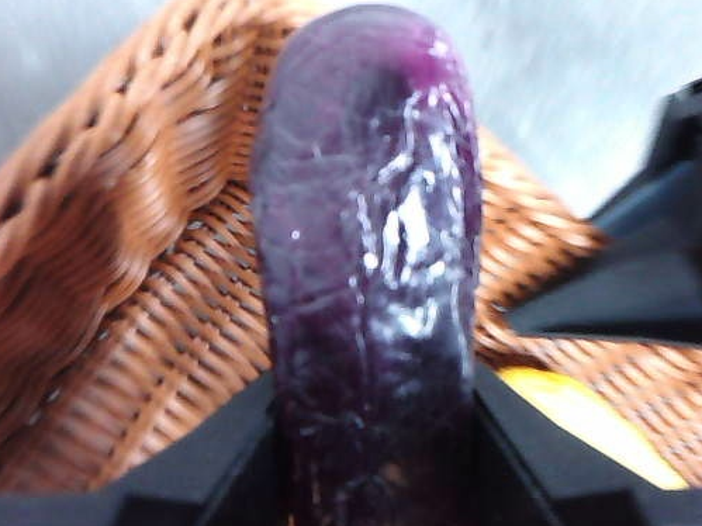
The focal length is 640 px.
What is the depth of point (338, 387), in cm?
8.2
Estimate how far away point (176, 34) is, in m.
0.182
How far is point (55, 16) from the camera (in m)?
0.270
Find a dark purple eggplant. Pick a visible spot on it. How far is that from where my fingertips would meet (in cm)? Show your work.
Where the fingertips would meet: at (377, 369), depth ≈ 13.3 cm
Dark purple eggplant: at (365, 165), depth ≈ 7.7 cm
Ahead = object depth − fingertip depth = 7.7 − 13.3 = -5.6 cm
Right of the fingertips ≈ -0.1 cm
Down from the fingertips ≈ -3.6 cm
Straight-line distance = √(ahead² + right² + down²) = √((-5.6)² + (-0.1)² + (-3.6)²) = 6.7 cm
